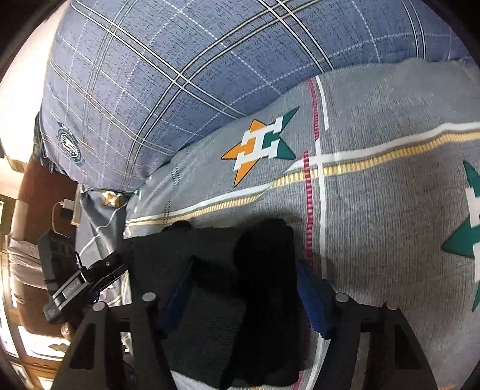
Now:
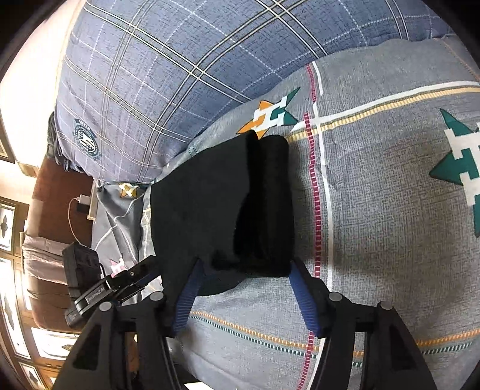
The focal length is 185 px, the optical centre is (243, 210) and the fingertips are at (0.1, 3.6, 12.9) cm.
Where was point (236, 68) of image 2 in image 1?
[226, 78]
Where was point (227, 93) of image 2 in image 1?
[214, 105]
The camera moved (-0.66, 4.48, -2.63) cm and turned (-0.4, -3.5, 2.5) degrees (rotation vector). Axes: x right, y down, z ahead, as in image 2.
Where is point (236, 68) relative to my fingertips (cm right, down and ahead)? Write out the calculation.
Match in image 1: (226, 78)
Lens distortion: too large to triangulate
Estimated depth ≈ 21.3 cm
Right of the camera ≈ -1.0 cm
Down from the camera ≈ -20.9 cm
Offset = (right, down, depth) − fingertips = (-1.0, -20.9, 21.3) − (0.1, 3.6, 12.9) = (-1.1, -24.5, 8.4) cm
Between the fingers? no
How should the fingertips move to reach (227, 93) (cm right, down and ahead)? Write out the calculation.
Match in image 1: (214, 105)
Lens distortion: too large to triangulate
Estimated depth ≈ 25.6 cm
Right of the camera ≈ -2.6 cm
Down from the camera ≈ -19.2 cm
Offset = (right, down, depth) − fingertips = (-2.6, -19.2, 25.6) − (0.1, 3.6, 12.9) = (-2.7, -22.8, 12.7) cm
Between the fingers? no
